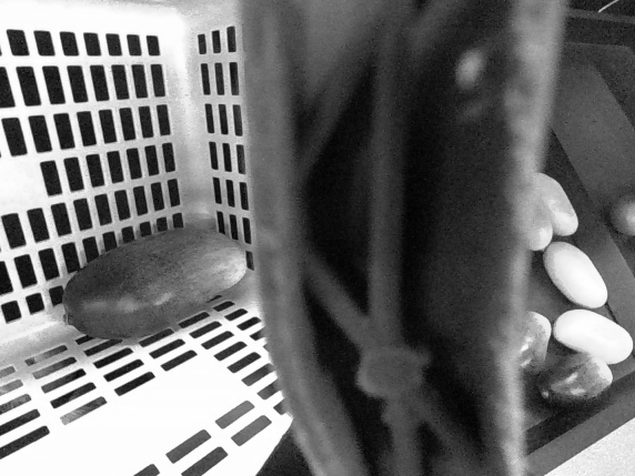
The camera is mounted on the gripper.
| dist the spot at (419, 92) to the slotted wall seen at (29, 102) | 25.0 centimetres |
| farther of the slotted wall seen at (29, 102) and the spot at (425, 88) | the slotted wall seen at (29, 102) |
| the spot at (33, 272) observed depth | 27.4 centimetres |
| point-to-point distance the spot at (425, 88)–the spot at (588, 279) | 69.2 centimetres |
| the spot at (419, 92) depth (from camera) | 8.8 centimetres |
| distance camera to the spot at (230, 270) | 29.7 centimetres |
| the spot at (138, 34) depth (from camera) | 27.9 centimetres |
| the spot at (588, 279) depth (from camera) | 65.6 centimetres |
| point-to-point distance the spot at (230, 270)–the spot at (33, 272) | 12.1 centimetres |
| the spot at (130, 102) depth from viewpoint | 28.5 centimetres |
